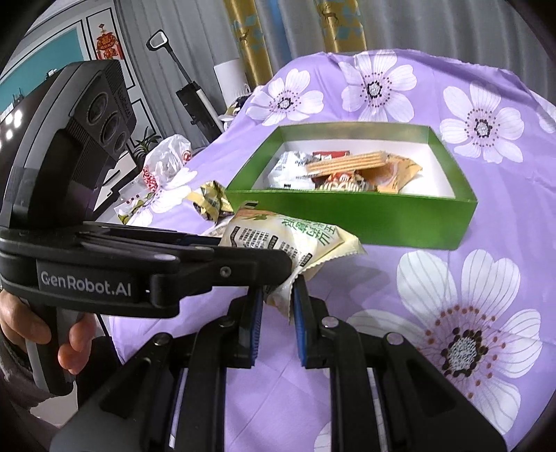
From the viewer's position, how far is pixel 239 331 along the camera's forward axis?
0.072 m

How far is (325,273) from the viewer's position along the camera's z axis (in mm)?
206

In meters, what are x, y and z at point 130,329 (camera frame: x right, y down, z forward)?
(-0.185, 0.127, 0.193)

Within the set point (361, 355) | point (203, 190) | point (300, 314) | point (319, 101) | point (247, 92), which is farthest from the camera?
point (247, 92)

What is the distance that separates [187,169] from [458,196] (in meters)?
0.518

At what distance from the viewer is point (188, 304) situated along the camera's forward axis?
8.27 inches

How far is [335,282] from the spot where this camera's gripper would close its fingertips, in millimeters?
88

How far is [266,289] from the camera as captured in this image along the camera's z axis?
0.109 metres

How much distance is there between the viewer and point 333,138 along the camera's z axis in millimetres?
333

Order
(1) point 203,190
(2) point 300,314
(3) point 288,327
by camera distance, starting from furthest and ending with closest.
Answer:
(1) point 203,190 > (3) point 288,327 > (2) point 300,314

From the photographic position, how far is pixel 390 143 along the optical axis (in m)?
0.300

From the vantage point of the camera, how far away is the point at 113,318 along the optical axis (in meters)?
0.211

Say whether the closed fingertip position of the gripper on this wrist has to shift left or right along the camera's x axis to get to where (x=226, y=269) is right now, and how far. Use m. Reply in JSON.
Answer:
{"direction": "left", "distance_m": 0.023}

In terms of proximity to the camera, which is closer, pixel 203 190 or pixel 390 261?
pixel 390 261

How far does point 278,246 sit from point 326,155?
0.264 metres

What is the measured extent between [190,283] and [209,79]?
63.42 inches

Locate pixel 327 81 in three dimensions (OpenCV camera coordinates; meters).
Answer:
(0.137, -0.412, 0.489)

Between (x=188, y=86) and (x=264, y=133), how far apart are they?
97.1 centimetres

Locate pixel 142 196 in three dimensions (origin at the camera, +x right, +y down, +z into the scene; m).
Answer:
(-0.573, -0.128, 0.757)

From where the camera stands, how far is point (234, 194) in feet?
0.736

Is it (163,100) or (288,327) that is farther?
(163,100)

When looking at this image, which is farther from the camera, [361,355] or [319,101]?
[319,101]

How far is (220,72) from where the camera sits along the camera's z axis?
898mm

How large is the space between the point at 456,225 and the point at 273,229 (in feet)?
0.593

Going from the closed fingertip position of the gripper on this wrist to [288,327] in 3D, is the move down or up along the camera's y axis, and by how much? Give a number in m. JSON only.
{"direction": "down", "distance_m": 0.052}

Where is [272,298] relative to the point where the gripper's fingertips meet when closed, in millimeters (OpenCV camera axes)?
(-5, 1, -21)

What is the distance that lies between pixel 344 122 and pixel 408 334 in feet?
1.014
